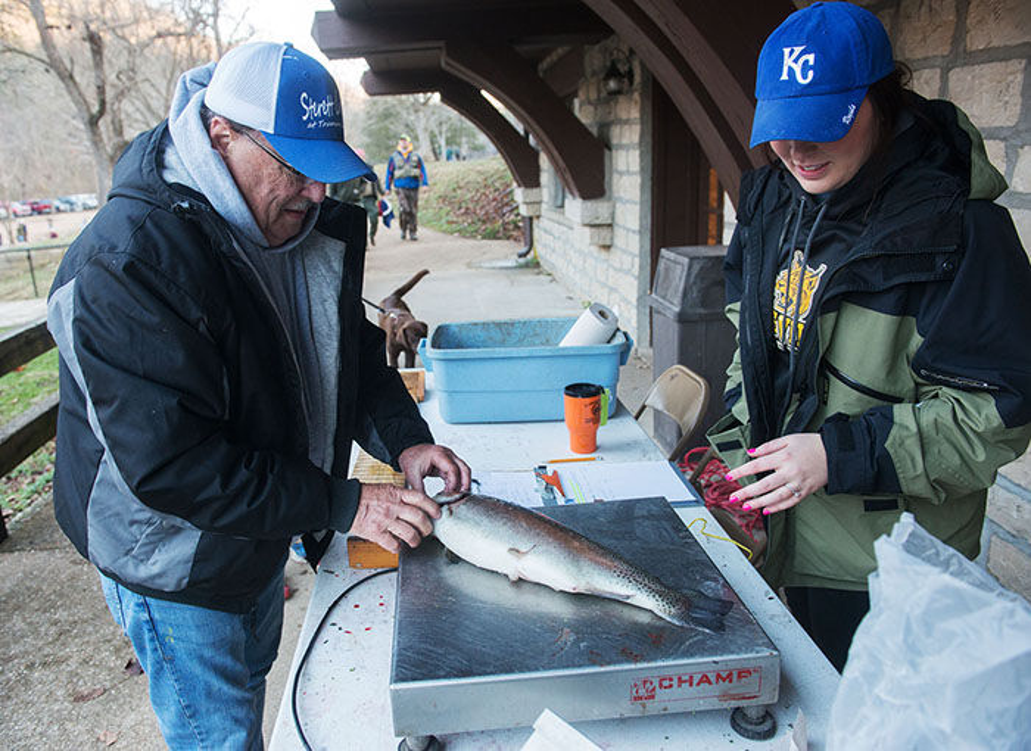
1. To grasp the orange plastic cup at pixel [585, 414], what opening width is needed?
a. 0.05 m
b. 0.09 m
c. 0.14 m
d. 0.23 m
b
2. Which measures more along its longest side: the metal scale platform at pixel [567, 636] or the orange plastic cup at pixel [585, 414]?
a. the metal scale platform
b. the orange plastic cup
a
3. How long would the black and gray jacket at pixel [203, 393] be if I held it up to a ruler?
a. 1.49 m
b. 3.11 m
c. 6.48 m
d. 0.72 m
d
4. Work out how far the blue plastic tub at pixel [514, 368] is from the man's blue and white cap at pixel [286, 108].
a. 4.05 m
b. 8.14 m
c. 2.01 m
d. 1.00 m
d
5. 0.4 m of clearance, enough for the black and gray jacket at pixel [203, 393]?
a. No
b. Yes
a
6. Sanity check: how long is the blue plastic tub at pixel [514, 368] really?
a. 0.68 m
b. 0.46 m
b
